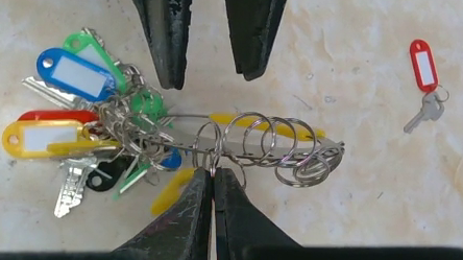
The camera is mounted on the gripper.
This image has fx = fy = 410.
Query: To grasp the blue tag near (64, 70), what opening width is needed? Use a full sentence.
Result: The blue tag near (64, 70) is roughly 0.021 metres across.
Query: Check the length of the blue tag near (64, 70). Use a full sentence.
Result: The true length of the blue tag near (64, 70), not its pixel size, is 0.047 metres.
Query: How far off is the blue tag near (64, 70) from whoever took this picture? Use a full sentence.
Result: The camera sees the blue tag near (64, 70) at a depth of 0.244 metres.
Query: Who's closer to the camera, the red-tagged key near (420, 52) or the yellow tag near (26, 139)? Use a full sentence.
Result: Measured from the camera, the closer of the red-tagged key near (420, 52) and the yellow tag near (26, 139) is the yellow tag.
